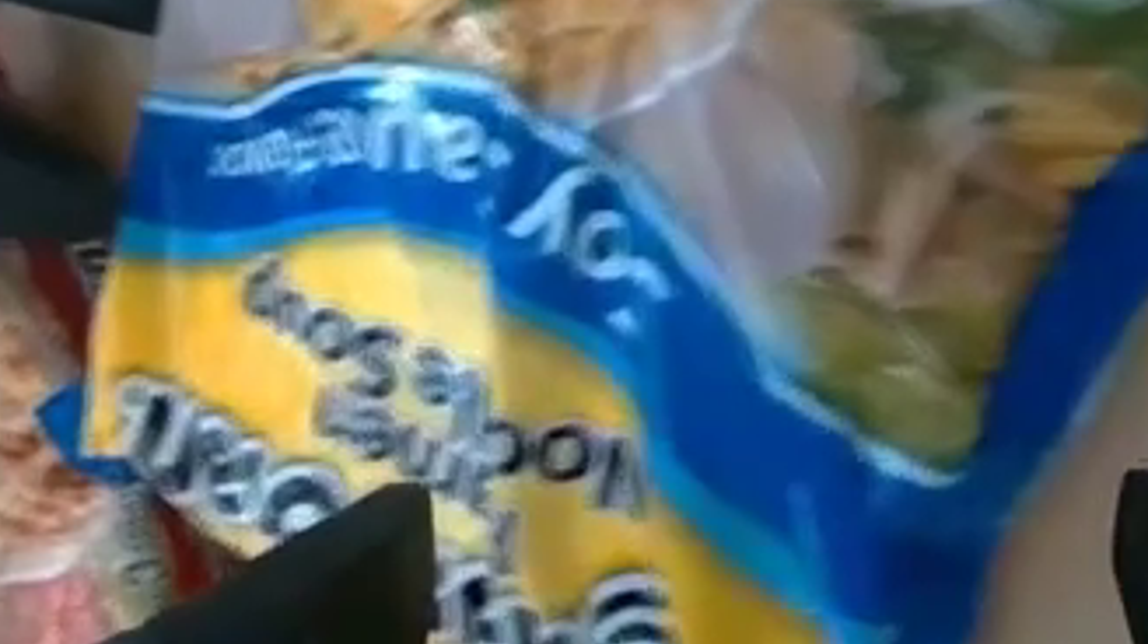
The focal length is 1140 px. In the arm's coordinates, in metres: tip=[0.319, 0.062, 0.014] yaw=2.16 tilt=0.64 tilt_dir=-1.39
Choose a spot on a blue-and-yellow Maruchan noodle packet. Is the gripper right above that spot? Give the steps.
Blue-and-yellow Maruchan noodle packet: at (645, 306)
Spot straight below the gripper: (782, 532)
Gap right in the picture ≈ -0.012 m
Gap up in the picture ≈ 0.021 m
Picture right, in the arm's axes = (cos(yaw), sin(yaw)) = (cos(2.16), sin(2.16)) = (-0.556, 0.831)
Picture up, in the arm's axes = (-sin(yaw), cos(yaw)) = (-0.831, -0.556)
Move = gap right * picture right + gap up * picture up = -0.012 * (-0.556, 0.831) + 0.021 * (-0.831, -0.556) = (-0.011, -0.022) m
Goal = tip + move = (0.319, 0.062) + (-0.011, -0.022) = (0.308, 0.040) m
Length of the move = sqrt((-0.011)^2 + (-0.022)^2) = 0.025 m
Lined up (within 0.02 m)? 0.025 >= 0.02, so no
